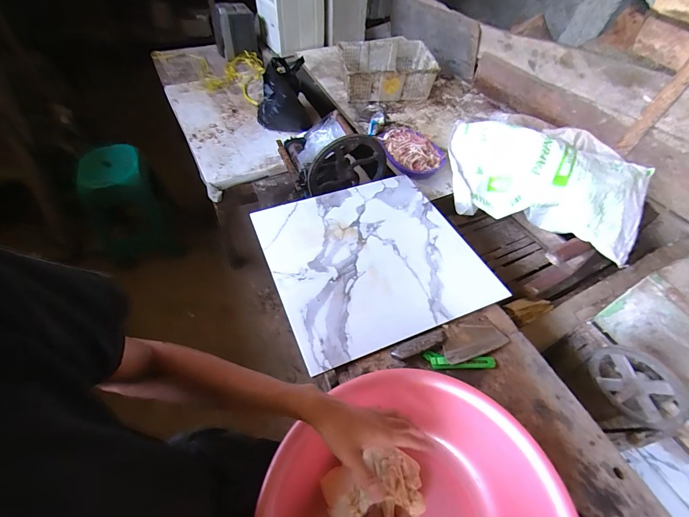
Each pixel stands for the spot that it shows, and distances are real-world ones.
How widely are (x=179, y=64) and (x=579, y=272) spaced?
7.148 ft

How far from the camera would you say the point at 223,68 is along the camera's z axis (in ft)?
6.22

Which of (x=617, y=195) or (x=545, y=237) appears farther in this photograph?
(x=545, y=237)

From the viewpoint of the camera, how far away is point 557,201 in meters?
1.16

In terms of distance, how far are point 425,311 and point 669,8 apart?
1410mm

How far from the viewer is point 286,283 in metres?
0.79

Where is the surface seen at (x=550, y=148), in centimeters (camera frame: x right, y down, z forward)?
(72.7, -38.8, 121.5)

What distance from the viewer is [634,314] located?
859 mm

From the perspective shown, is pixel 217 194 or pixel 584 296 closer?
pixel 584 296

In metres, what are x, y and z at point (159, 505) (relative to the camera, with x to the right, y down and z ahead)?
(-0.151, 0.201, 0.280)

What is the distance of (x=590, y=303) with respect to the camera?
1032 mm

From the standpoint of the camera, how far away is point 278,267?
2.678 feet

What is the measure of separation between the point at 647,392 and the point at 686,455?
767mm

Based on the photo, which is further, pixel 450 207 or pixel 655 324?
pixel 450 207

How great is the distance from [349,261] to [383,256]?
86mm

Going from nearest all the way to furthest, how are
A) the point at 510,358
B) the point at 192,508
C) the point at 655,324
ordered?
the point at 192,508 < the point at 510,358 < the point at 655,324

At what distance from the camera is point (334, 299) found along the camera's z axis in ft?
2.51

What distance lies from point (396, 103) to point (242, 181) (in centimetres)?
89.8

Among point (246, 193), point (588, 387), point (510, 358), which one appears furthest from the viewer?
point (246, 193)

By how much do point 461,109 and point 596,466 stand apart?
1.63 m

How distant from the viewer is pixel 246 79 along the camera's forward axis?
73.11 inches

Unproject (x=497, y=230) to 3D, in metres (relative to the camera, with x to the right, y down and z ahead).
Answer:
(0.656, -0.122, 1.479)

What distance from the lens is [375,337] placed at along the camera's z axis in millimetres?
713
